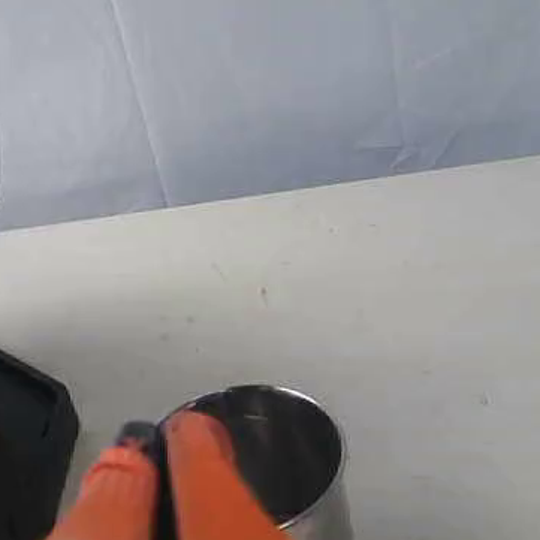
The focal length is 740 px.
Question: How far sideways must you move the gripper to be aligned with the mug at 299,459? Give it in cm.
Answer: right 6 centimeters

